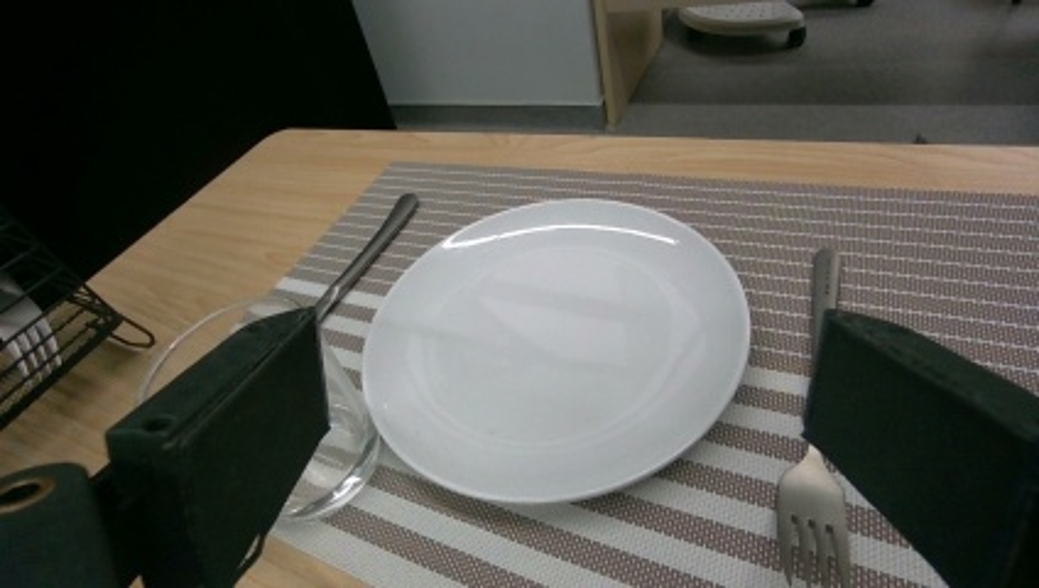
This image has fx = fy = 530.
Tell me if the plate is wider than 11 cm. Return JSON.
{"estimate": true}
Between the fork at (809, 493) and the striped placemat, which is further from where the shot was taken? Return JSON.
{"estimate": "striped placemat"}
